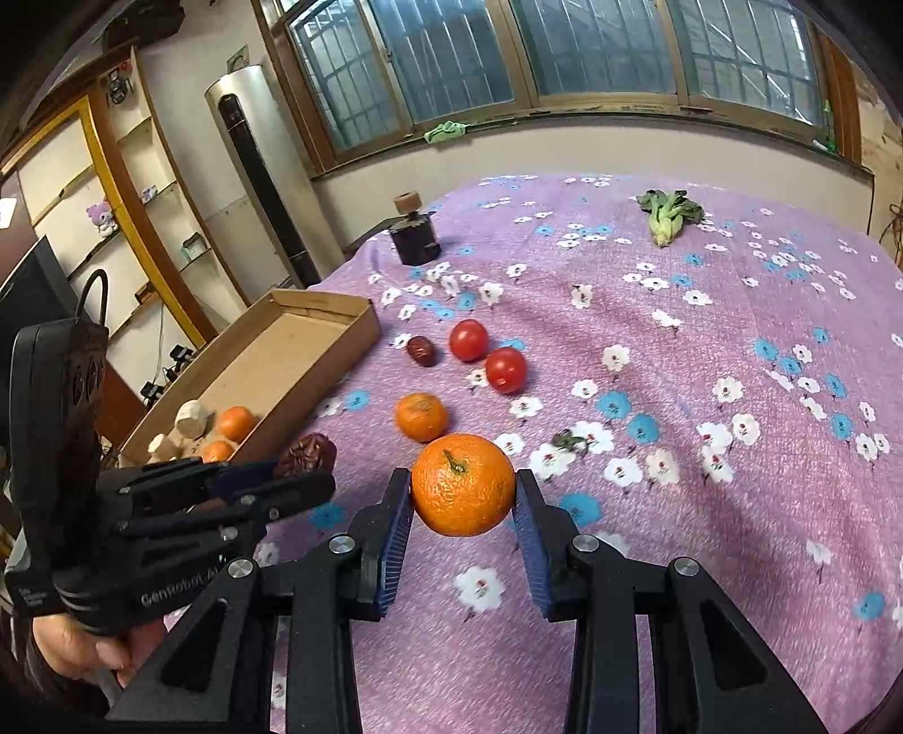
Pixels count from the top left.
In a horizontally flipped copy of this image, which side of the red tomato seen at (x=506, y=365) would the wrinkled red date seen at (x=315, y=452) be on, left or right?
right

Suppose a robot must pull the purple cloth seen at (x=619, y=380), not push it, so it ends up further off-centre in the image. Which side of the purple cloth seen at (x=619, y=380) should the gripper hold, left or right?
right

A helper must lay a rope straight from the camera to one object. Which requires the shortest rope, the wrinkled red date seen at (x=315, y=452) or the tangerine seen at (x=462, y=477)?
the tangerine

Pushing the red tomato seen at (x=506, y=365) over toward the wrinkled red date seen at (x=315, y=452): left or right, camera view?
left

